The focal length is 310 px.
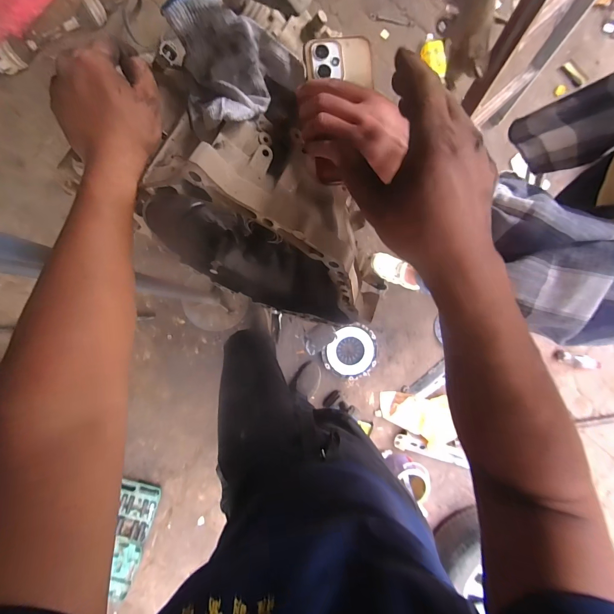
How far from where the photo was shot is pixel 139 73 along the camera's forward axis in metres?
0.318

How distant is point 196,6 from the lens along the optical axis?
31.6 cm

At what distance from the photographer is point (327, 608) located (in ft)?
0.836

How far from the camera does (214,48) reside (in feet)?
1.106

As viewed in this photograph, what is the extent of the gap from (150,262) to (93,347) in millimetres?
1245

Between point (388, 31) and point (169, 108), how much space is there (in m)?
1.466

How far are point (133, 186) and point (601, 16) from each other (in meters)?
2.091

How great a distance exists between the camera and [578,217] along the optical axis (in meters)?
0.304

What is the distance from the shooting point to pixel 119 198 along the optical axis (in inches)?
12.40

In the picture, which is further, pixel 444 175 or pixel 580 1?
pixel 580 1

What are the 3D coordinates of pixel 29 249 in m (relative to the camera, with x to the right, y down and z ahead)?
(-0.298, -0.061, 0.335)

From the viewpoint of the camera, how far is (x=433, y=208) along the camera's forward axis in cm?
21.6

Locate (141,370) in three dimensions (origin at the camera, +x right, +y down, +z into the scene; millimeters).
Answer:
(-713, 272, 1343)

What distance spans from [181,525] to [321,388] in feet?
2.767

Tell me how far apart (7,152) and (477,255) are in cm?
196.5

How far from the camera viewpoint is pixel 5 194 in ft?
4.720

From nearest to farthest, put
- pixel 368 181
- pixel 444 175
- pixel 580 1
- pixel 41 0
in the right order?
pixel 444 175, pixel 368 181, pixel 580 1, pixel 41 0

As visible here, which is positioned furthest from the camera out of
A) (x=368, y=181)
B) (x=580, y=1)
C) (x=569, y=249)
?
(x=580, y=1)

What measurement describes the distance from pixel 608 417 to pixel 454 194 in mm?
2116

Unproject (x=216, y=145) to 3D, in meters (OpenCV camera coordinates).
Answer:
(-0.090, -0.159, 0.307)

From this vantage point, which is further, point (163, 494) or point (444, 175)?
point (163, 494)

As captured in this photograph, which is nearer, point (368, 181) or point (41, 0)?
point (368, 181)

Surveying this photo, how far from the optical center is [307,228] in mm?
309
